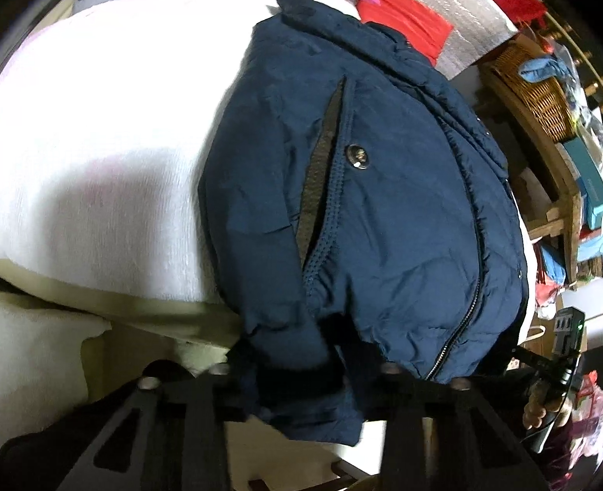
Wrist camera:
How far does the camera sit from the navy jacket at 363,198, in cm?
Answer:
12
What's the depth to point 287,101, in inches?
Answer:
4
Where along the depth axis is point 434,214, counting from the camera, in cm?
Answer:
14
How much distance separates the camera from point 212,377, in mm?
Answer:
66
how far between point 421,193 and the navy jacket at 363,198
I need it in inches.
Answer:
2
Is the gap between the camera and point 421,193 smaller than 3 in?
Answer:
No.
